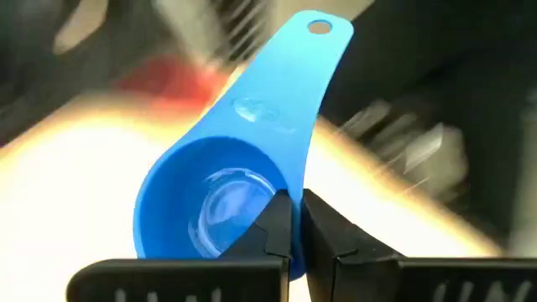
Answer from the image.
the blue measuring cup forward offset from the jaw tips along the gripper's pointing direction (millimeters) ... 26
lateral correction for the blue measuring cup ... left
